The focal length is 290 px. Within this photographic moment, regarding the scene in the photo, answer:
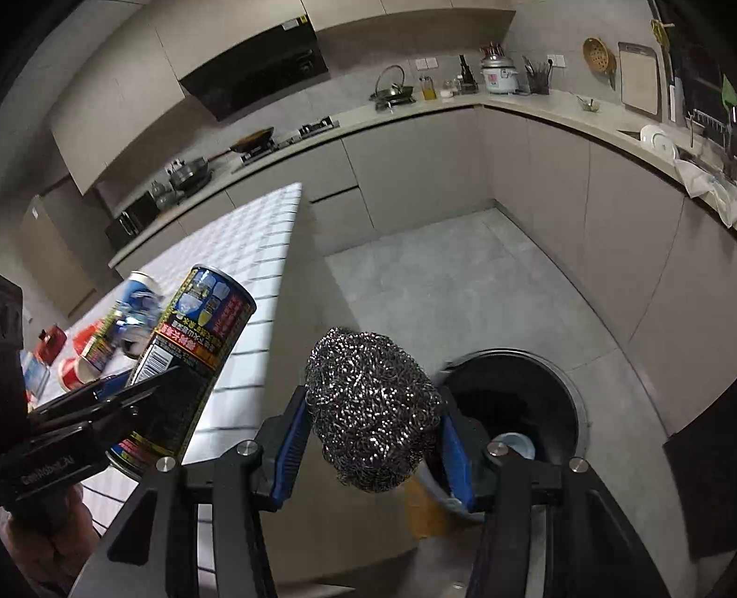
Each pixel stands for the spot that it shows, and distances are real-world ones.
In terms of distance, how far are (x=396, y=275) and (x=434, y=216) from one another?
22.44 inches

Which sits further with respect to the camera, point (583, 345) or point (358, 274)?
point (358, 274)

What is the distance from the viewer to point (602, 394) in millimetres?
770

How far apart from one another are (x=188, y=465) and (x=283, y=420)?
38 mm

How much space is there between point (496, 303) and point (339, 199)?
1.11 metres

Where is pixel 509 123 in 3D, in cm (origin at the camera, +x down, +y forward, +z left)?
(-91.4, 113.2, -71.4)

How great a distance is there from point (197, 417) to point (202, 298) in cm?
6.4

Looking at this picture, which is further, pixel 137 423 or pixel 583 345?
pixel 583 345

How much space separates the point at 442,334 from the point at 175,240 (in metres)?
1.85

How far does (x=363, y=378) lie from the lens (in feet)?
0.31

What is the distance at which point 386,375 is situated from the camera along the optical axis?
96 mm

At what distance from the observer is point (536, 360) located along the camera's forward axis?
0.34 meters

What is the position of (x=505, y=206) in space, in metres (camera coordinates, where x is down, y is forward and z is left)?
(-0.609, 1.631, -0.882)

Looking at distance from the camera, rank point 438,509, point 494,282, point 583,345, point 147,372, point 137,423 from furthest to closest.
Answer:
1. point 494,282
2. point 583,345
3. point 438,509
4. point 147,372
5. point 137,423

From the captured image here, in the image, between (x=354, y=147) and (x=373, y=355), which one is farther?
(x=354, y=147)

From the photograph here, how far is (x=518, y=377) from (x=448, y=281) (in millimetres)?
1129

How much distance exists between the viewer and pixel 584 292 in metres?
1.06

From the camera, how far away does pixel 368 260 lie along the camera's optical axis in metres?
1.80

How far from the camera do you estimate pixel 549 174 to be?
1023mm

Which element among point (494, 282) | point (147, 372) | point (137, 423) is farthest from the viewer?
point (494, 282)

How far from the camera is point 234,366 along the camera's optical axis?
0.23 m

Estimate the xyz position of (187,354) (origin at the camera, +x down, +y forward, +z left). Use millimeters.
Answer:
(27, 123, 92)

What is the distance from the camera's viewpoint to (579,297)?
1112 millimetres
